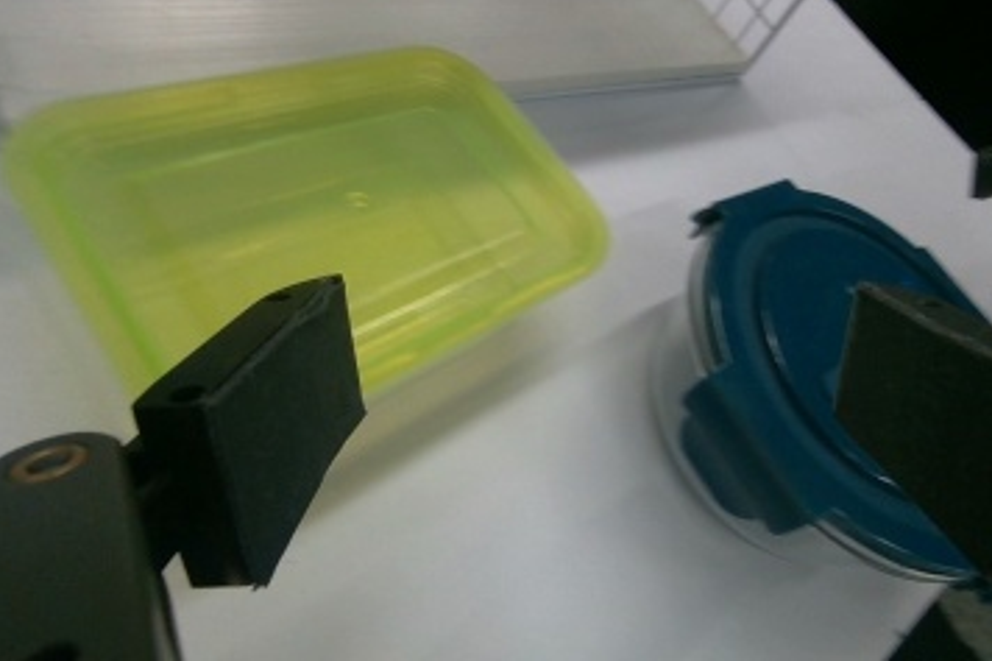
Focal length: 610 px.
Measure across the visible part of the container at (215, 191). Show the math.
True size ≈ 15.0 cm
Edges: (62, 271), (580, 189)
Apparent size = √((580 - 62)² + (271 - 189)²) = 524 px
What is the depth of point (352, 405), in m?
0.098
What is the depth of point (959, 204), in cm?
45.3
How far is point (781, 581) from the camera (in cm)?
22.8
